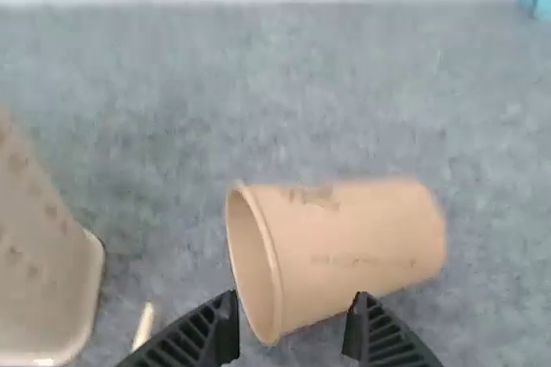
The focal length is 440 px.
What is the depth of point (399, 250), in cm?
19.4
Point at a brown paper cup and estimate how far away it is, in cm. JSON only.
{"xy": [310, 245], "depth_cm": 17.7}
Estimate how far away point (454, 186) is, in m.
0.273
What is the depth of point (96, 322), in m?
0.222
